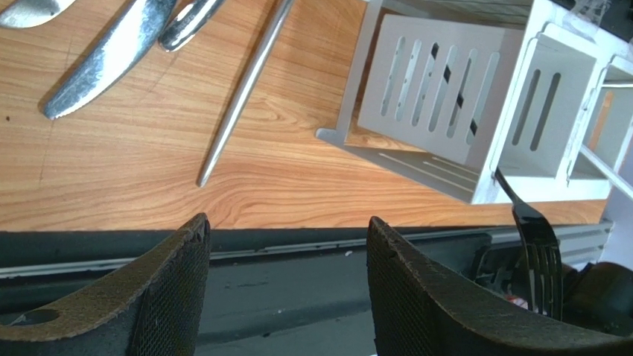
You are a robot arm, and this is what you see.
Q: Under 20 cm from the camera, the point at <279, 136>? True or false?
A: False
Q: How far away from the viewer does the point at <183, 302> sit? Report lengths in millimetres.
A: 109 mm
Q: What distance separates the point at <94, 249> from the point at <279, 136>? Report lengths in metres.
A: 0.136 m
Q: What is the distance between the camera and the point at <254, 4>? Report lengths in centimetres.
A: 28.2 cm
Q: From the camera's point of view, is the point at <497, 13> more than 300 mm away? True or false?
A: False
